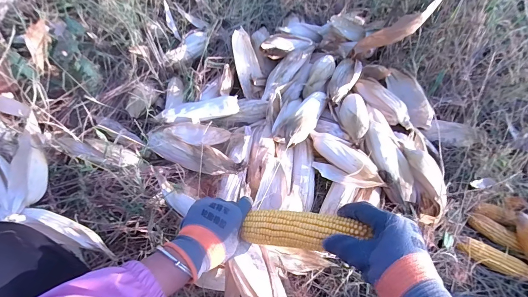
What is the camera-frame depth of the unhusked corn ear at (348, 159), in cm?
71.7
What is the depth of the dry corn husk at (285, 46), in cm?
95.7
